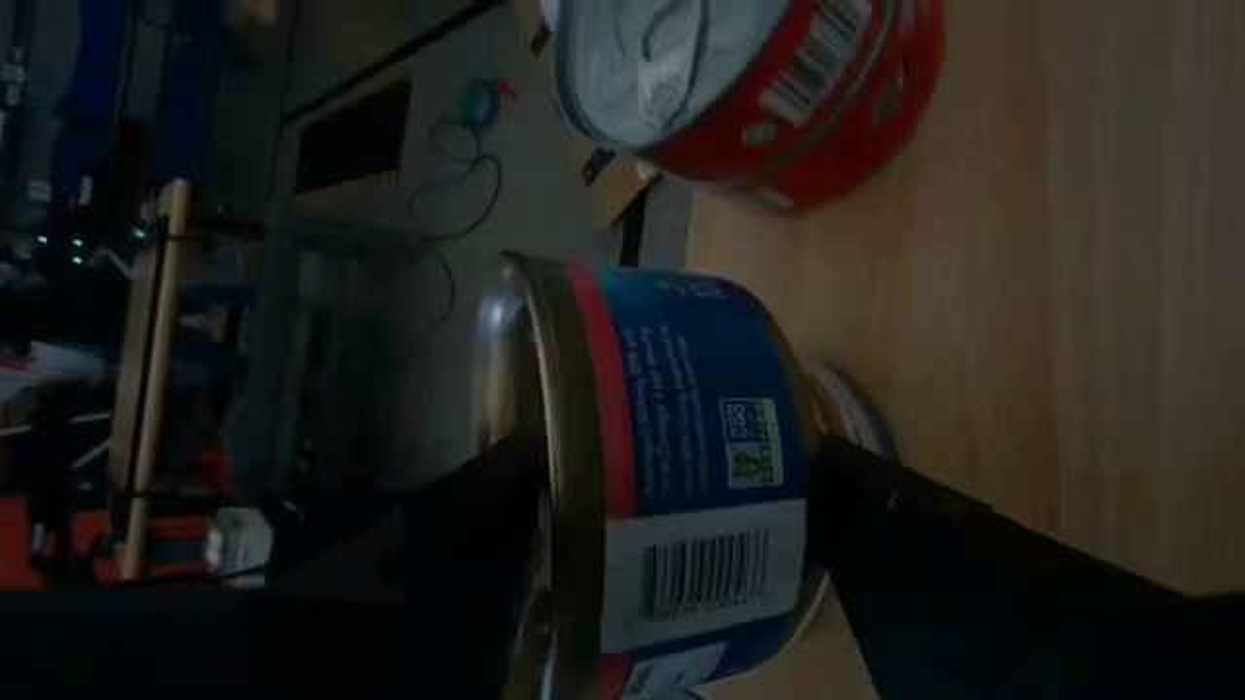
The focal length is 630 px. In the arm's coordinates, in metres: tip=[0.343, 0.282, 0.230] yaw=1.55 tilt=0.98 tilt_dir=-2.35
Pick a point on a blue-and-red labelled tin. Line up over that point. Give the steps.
Blue-and-red labelled tin: at (681, 417)
Spot straight below the gripper: (894, 482)
Error right in the picture ≈ 0.017 m, ignoring height (the point only appears left of the landing spot because of the viewpoint)
Error up in the picture ≈ 0.004 m
Picture right, in the arm's axes = (cos(yaw), sin(yaw)) = (cos(1.55), sin(1.55)) = (0.021, 1.000)
Picture up, in the arm's axes = (-sin(yaw), cos(yaw)) = (-1.000, 0.021)
Move = error right · picture right + error up · picture up = 0.017 · (0.021, 1.000) + 0.004 · (-1.000, 0.021) = (-0.004, 0.017) m
New position = tip + move = (0.343, 0.282) + (-0.004, 0.017) = (0.339, 0.299) m
Distance to move = √((-0.004)² + 0.017²) = 0.017 m
Lined up before the move (within 0.02 m)? 0.017 < 0.02, so yes
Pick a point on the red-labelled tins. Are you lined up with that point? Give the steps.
Red-labelled tins: at (749, 88)
Spot straight below the gripper: (894, 482)
Error right in the picture ≈ 0.007 m, ignoring height (the point only appears left of the landing spot because of the viewpoint)
Error up in the picture ≈ 0.081 m
Picture right, in the arm's axes = (cos(yaw), sin(yaw)) = (cos(1.55), sin(1.55)) = (0.021, 1.000)
Picture up, in the arm's axes = (-sin(yaw), cos(yaw)) = (-1.000, 0.021)
Move = error right · picture right + error up · picture up = 0.007 · (0.021, 1.000) + 0.081 · (-1.000, 0.021) = (-0.081, 0.009) m
New position = tip + move = (0.343, 0.282) + (-0.081, 0.009) = (0.262, 0.291) m
Distance to move = √((-0.081)² + 0.009²) = 0.081 m
Lined up (within 0.02 m)? 0.081 ≥ 0.02, so no
